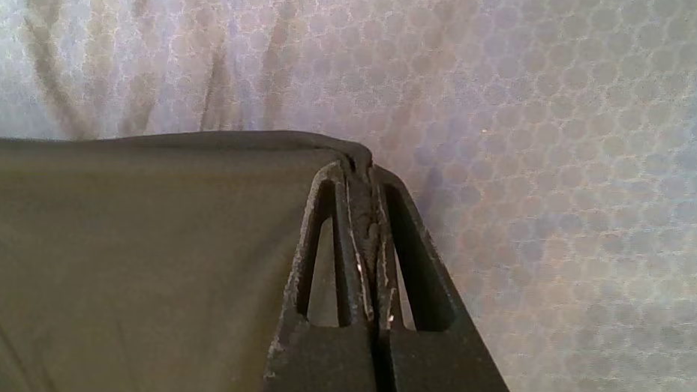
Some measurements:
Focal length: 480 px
| depth of the spot at pixel (456,169) | 7.1 in. |
| the spot at pixel (285,207) camera distance | 6.9 in. |
| Euclidean the spot at pixel (482,85)–the spot at pixel (599,164) | 1.8 in. |
